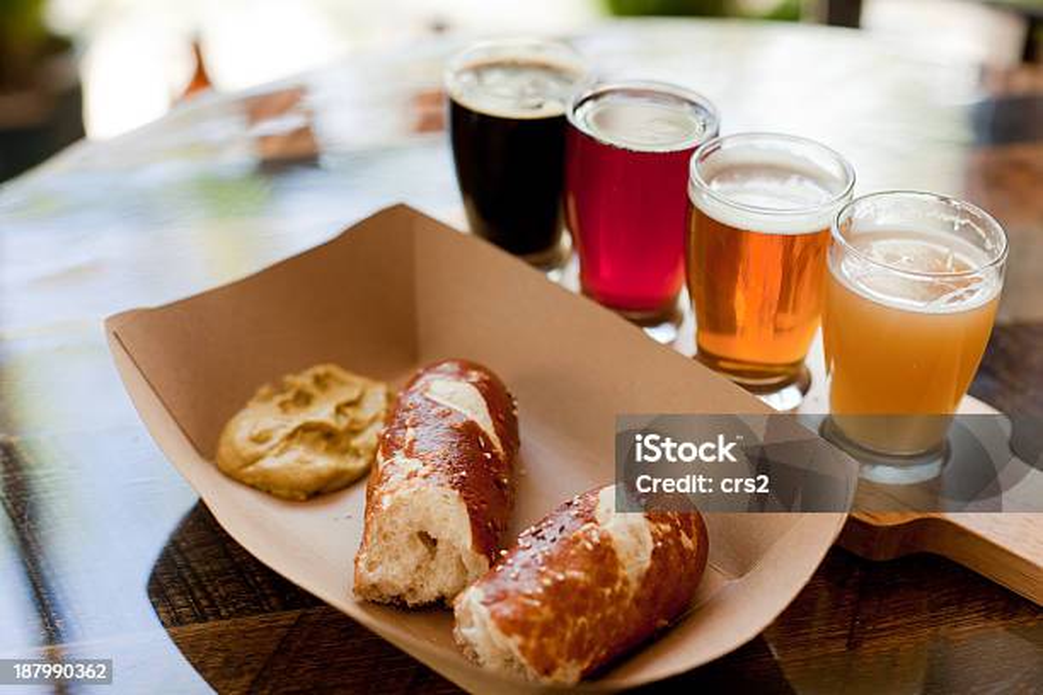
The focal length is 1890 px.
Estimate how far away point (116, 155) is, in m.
0.871
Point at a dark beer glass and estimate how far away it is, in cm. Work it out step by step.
Pixel: (513, 142)
Edge pixels: (508, 41), (518, 254)
Size in pixels = √((518 - 508)² + (254 - 41)²) = 213 px
Physical size ≈ 8.6 cm
Depth = focal length × physical size / size in pixels = 1890 × 8.6 / 213 = 76.3 cm
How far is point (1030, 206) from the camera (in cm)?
83.2
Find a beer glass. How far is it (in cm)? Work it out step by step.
Pixel: (905, 322)
Edge pixels: (881, 479), (926, 193)
Size in pixels = √((926 - 881)² + (479 - 193)²) = 290 px
Physical size ≈ 10.0 cm
Depth = focal length × physical size / size in pixels = 1890 × 10.0 / 290 = 65.2 cm
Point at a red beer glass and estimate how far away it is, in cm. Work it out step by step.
Pixel: (634, 195)
Edge pixels: (631, 317), (634, 82)
Size in pixels = √((634 - 631)² + (317 - 82)²) = 235 px
Physical size ≈ 9.0 cm
Depth = focal length × physical size / size in pixels = 1890 × 9.0 / 235 = 72.4 cm
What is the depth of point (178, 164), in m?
0.864
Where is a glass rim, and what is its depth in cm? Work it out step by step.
Pixel: (926, 198)
Edge pixels: (832, 224), (1008, 241)
Size in pixels = √((1008 - 832)² + (241 - 224)²) = 177 px
Physical size ≈ 5.9 cm
Depth = focal length × physical size / size in pixels = 1890 × 5.9 / 177 = 63.0 cm
